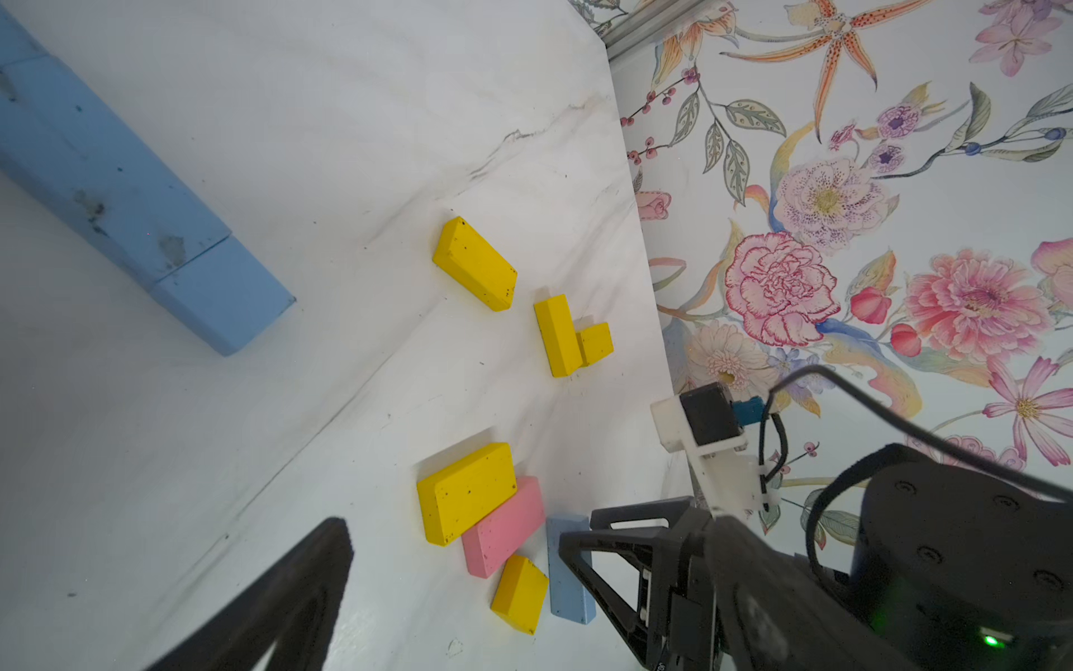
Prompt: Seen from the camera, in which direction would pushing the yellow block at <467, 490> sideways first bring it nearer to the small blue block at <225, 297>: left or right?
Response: left

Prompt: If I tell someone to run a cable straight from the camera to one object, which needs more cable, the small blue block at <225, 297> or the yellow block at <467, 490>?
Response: the yellow block

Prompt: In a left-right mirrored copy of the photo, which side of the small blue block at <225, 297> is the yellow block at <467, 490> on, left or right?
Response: left

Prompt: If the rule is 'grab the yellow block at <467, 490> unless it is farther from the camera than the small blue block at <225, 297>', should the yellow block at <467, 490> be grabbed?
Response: no

